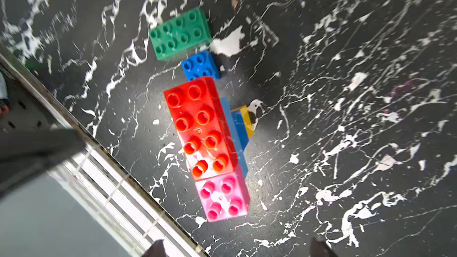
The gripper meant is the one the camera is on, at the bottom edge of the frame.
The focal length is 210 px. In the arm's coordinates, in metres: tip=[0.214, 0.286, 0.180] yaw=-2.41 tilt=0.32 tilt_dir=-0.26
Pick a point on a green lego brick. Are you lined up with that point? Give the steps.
Green lego brick: pixel (182, 34)
Going straight down, the gripper lands at: (266, 147)
Offset right in the image ≈ -0.091 m
Offset up in the image ≈ 0.120 m
Image right, in the arm's axes = (cos(yaw), sin(yaw)) = (cos(-2.41), sin(-2.41)) = (-0.744, -0.668)
Image up, in the arm's axes = (-sin(yaw), cos(yaw)) = (0.668, -0.744)
Move = offset right × image right + offset up × image up = -0.091 × (-0.744, -0.668) + 0.120 × (0.668, -0.744) = (0.148, -0.028) m
Target = tip + move = (0.214, 0.286) + (0.148, -0.028) = (0.362, 0.258) m
Length of the move = √(0.148² + (-0.028)²) = 0.151 m
Lined up (within 0.02 m)? 0.151 ≥ 0.02, so no
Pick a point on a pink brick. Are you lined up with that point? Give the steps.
Pink brick: pixel (222, 190)
Going straight down, the gripper lands at: (266, 147)
Offset right in the image ≈ -0.023 m
Offset up in the image ≈ 0.001 m
Image right, in the arm's axes = (cos(yaw), sin(yaw)) = (cos(-2.41), sin(-2.41)) = (-0.744, -0.668)
Image up, in the arm's axes = (-sin(yaw), cos(yaw)) = (0.668, -0.744)
Move = offset right × image right + offset up × image up = -0.023 × (-0.744, -0.668) + 0.001 × (0.668, -0.744) = (0.018, 0.015) m
Target = tip + move = (0.214, 0.286) + (0.018, 0.015) = (0.232, 0.301) m
Length of the move = √(0.018² + 0.015²) = 0.023 m
Lined up (within 0.02 m)? 0.023 ≥ 0.02, so no
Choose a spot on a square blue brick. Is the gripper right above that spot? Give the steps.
Square blue brick: pixel (199, 65)
Going straight down, the gripper lands at: (266, 147)
Offset right in the image ≈ -0.075 m
Offset up in the image ≈ 0.090 m
Image right, in the arm's axes = (cos(yaw), sin(yaw)) = (cos(-2.41), sin(-2.41)) = (-0.744, -0.668)
Image up, in the arm's axes = (-sin(yaw), cos(yaw)) = (0.668, -0.744)
Move = offset right × image right + offset up × image up = -0.075 × (-0.744, -0.668) + 0.090 × (0.668, -0.744) = (0.116, -0.017) m
Target = tip + move = (0.214, 0.286) + (0.116, -0.017) = (0.330, 0.269) m
Length of the move = √(0.116² + (-0.017)²) = 0.117 m
Lined up (within 0.02 m)? 0.117 ≥ 0.02, so no
